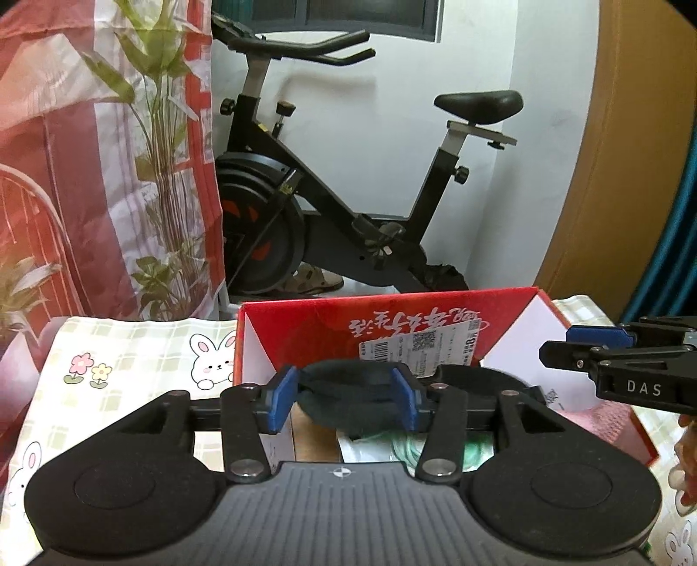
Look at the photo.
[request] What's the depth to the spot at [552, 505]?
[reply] The estimated depth of the spot at [552, 505] from the camera is 4.1 centimeters.
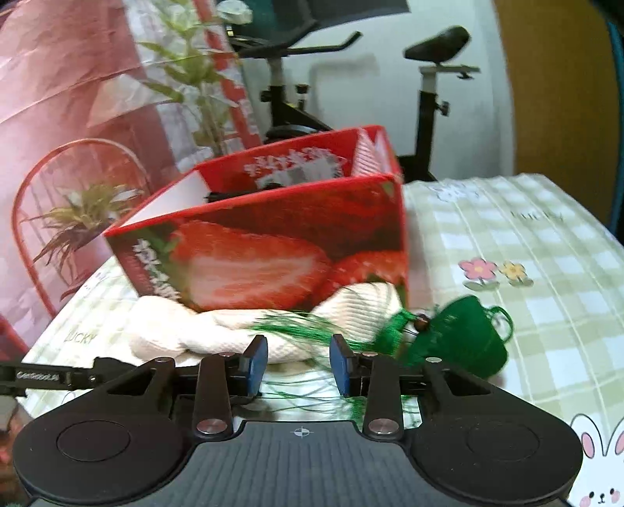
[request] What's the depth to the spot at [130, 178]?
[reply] The estimated depth of the spot at [130, 178] from the camera is 66.1 centimeters.
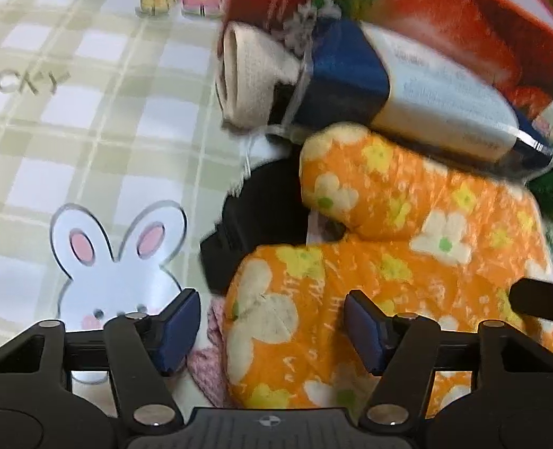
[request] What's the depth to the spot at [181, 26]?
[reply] The estimated depth of the spot at [181, 26] from the camera is 28.5 centimeters.
